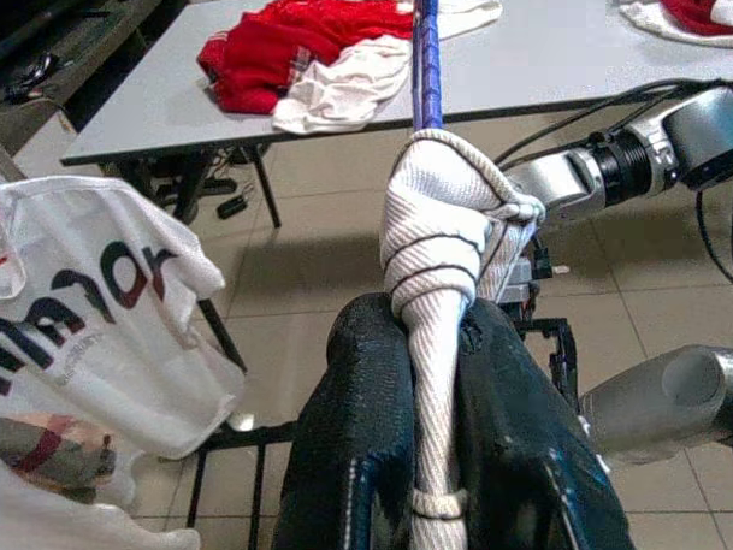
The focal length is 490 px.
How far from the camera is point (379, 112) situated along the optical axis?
0.732 metres

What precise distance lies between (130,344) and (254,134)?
14.23 inches

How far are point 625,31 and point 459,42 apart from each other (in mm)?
278

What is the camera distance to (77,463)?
1.527 ft

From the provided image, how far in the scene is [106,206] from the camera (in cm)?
60.8

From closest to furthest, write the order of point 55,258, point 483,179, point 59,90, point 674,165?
1. point 483,179
2. point 674,165
3. point 55,258
4. point 59,90

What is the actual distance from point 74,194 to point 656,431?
69.6 centimetres

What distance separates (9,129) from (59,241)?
2.274 ft

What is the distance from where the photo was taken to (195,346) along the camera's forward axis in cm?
80.2

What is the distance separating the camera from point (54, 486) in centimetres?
46.9

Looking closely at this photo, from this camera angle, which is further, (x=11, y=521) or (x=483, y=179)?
(x=11, y=521)

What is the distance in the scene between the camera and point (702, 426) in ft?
1.462

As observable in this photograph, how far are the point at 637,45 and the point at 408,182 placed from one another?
2.936ft

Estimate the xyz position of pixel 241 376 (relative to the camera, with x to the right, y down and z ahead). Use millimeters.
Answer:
(-234, 191, 911)

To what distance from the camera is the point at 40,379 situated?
2.071 feet

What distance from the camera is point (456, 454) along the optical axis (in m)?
0.067

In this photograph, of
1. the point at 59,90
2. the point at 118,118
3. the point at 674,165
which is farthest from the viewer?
the point at 59,90

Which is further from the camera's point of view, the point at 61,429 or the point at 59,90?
the point at 59,90

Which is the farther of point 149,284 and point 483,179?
point 149,284

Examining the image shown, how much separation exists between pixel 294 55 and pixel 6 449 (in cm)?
63.4

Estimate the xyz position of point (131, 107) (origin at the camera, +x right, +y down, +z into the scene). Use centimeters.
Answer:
(-40.6, -28.8, 84.7)

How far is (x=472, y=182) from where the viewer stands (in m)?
0.092

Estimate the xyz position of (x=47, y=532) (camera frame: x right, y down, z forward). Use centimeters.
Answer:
(-32.2, 26.0, 49.1)
